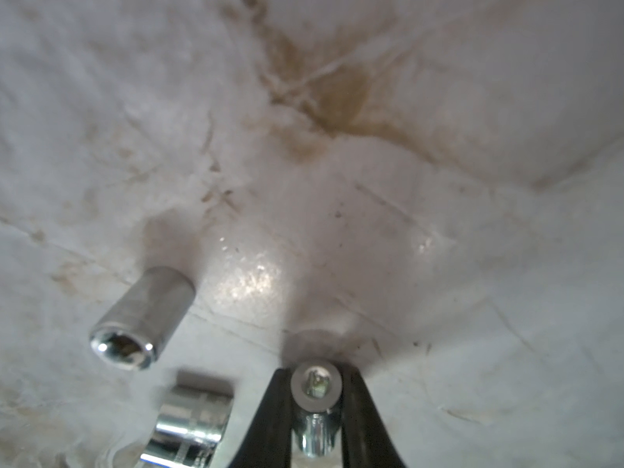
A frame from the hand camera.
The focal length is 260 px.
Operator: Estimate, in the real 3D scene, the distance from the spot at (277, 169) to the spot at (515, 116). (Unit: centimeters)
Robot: approximately 5.2 cm
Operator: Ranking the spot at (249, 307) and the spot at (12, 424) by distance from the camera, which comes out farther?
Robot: the spot at (12, 424)
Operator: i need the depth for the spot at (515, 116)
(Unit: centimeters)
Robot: approximately 5.4 cm
